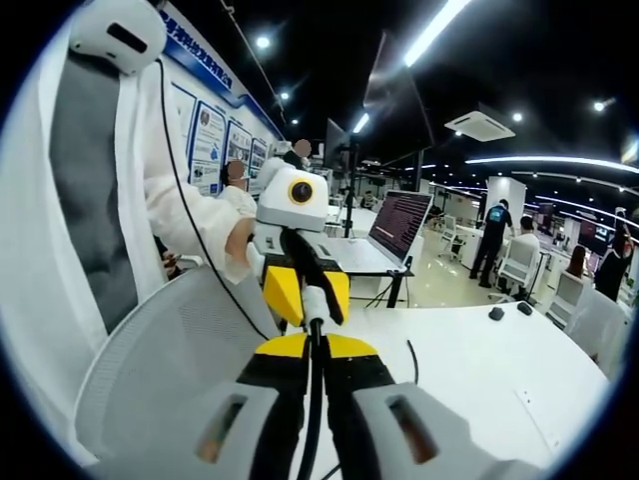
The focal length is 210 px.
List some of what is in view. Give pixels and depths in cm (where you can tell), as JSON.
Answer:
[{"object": "gland", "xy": [312, 305], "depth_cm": 13.5}, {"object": "cable", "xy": [315, 401]}]

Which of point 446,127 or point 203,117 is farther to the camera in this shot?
point 446,127

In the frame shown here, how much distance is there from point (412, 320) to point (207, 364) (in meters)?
0.58

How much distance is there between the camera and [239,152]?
2716mm

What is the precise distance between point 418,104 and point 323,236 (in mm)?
418

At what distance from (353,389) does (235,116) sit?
122.08 inches

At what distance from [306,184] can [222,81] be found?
106.92 inches

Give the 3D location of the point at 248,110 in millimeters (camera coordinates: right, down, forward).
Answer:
(-1095, -2017, 2673)

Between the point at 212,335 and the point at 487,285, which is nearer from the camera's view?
the point at 212,335

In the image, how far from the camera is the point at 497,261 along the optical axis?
7.958 feet

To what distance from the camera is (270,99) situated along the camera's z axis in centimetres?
309.2

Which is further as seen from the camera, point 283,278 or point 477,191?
point 477,191

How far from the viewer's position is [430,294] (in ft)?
7.60

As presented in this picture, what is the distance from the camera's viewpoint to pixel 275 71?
7.635ft

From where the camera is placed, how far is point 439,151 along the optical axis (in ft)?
14.06

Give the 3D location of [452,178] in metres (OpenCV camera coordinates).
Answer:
(3.588, -1.682, 4.654)

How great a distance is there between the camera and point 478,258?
2768 mm

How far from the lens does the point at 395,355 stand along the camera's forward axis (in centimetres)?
43.7
